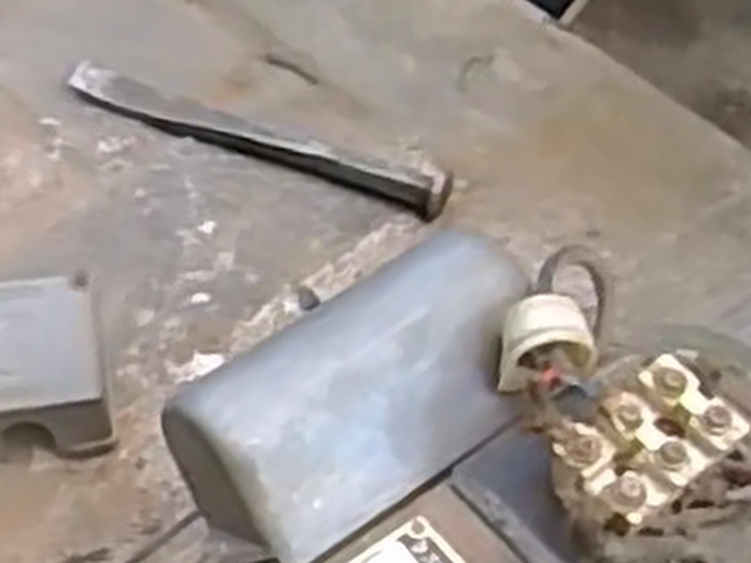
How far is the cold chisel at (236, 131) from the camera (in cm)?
67.8
